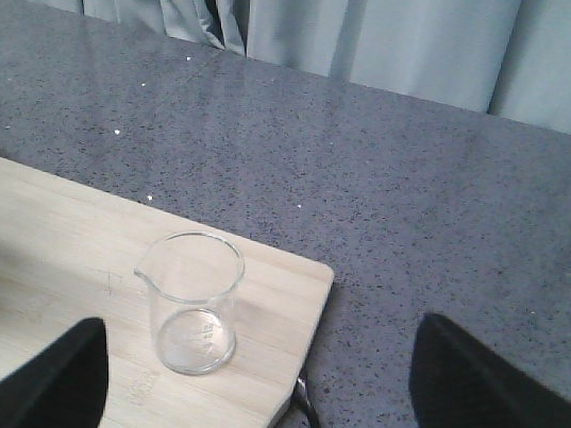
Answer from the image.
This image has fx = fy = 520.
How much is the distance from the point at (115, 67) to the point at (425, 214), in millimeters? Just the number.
372
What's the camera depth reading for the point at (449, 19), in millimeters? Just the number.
553
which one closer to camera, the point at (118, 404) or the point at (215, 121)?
point at (118, 404)
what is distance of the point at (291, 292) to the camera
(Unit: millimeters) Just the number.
325
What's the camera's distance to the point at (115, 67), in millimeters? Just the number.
575
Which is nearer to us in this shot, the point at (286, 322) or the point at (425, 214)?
point at (286, 322)
